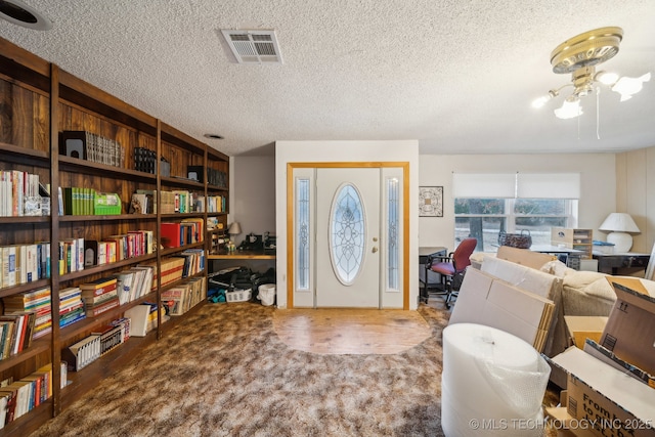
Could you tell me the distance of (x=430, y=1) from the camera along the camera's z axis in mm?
1063

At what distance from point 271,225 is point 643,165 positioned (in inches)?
237

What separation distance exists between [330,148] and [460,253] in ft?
7.51

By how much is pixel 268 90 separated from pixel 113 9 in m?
0.94

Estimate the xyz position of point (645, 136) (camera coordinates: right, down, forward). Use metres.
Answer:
(4.14, -1.07, 3.04)

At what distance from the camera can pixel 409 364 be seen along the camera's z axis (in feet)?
6.81

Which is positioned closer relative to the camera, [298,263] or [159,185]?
[159,185]

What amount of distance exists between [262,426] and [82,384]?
4.71 ft

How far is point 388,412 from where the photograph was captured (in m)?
1.58

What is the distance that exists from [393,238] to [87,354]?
3301mm

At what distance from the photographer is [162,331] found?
255cm

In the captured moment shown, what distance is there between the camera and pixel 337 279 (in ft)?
10.8

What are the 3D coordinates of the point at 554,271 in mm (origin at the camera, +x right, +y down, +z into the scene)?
(1957, 459, 2012)

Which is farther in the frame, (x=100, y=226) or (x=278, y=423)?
(x=100, y=226)

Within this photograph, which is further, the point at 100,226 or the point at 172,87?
the point at 100,226

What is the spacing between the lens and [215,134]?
2953 millimetres

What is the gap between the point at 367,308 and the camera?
10.7ft

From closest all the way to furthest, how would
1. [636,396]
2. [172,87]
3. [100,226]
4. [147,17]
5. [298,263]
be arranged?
[636,396]
[147,17]
[172,87]
[100,226]
[298,263]

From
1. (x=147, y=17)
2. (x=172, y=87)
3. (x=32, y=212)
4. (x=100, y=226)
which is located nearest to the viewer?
(x=147, y=17)

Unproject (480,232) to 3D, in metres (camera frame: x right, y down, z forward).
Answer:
(2.74, 0.26, 4.17)

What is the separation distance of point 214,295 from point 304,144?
2.61 m

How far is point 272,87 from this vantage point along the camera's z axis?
183 cm

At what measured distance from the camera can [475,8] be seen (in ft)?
3.61
